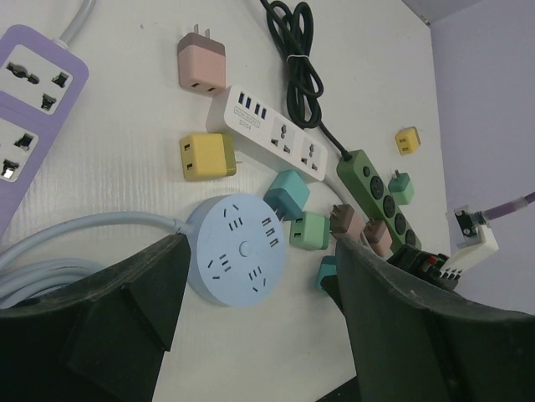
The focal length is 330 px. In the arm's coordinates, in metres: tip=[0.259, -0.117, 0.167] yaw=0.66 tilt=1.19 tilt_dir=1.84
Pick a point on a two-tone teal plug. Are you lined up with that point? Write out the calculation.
Two-tone teal plug: at (287, 196)
Going straight down, the gripper lands at: (129, 242)
Gap right in the picture ≈ 0.157 m
Gap up in the picture ≈ 0.054 m
Picture right, in the arm's axes = (cos(yaw), sin(yaw)) = (cos(0.66), sin(0.66)) = (0.790, 0.613)
Picture up, in the arm's axes = (-sin(yaw), cos(yaw)) = (-0.613, 0.790)
Move = gap right · picture right + gap up · picture up = 0.157 · (0.790, 0.613) + 0.054 · (-0.613, 0.790) = (0.091, 0.139) m
Goal = tip + move = (0.259, -0.117) + (0.091, 0.139) = (0.350, 0.022) m
Distance to move = √(0.091² + 0.139²) = 0.166 m
Lined up (within 0.02 m)? 0.166 ≥ 0.02, so no
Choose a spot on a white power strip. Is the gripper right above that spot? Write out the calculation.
White power strip: at (262, 133)
Going straight down, the gripper lands at: (129, 242)
Gap right in the picture ≈ 0.117 m
Gap up in the picture ≈ 0.114 m
Picture right, in the arm's axes = (cos(yaw), sin(yaw)) = (cos(0.66), sin(0.66)) = (0.790, 0.613)
Picture up, in the arm's axes = (-sin(yaw), cos(yaw)) = (-0.613, 0.790)
Move = gap right · picture right + gap up · picture up = 0.117 · (0.790, 0.613) + 0.114 · (-0.613, 0.790) = (0.023, 0.162) m
Goal = tip + move = (0.259, -0.117) + (0.023, 0.162) = (0.282, 0.045) m
Distance to move = √(0.023² + 0.162²) = 0.164 m
Lined up (within 0.02 m)? 0.164 ≥ 0.02, so no
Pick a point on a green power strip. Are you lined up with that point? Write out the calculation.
Green power strip: at (357, 173)
Going straight down, the gripper lands at: (129, 242)
Gap right in the picture ≈ 0.299 m
Gap up in the picture ≈ 0.102 m
Picture right, in the arm's axes = (cos(yaw), sin(yaw)) = (cos(0.66), sin(0.66)) = (0.790, 0.613)
Picture up, in the arm's axes = (-sin(yaw), cos(yaw)) = (-0.613, 0.790)
Move = gap right · picture right + gap up · picture up = 0.299 · (0.790, 0.613) + 0.102 · (-0.613, 0.790) = (0.174, 0.264) m
Goal = tip + move = (0.259, -0.117) + (0.174, 0.264) = (0.433, 0.147) m
Distance to move = √(0.174² + 0.264²) = 0.316 m
Lined up (within 0.02 m)? 0.316 ≥ 0.02, so no
